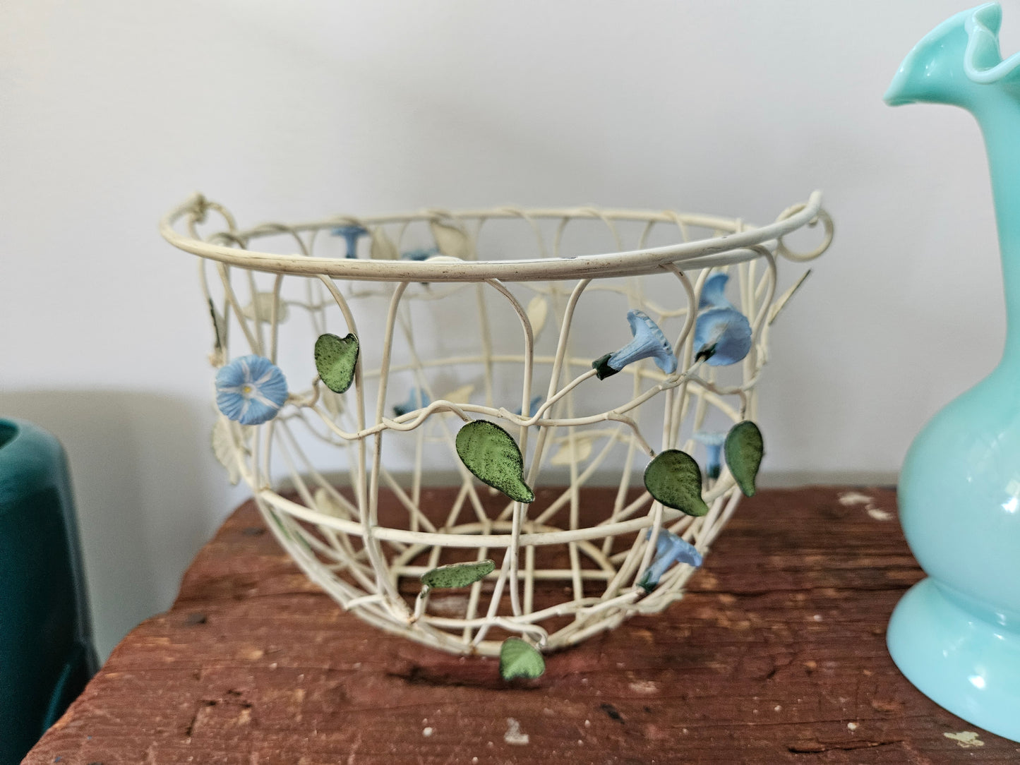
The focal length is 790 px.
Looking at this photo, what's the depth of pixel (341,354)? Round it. 12 inches
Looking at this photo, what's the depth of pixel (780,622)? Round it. 17 inches
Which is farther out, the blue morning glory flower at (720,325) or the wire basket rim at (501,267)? The blue morning glory flower
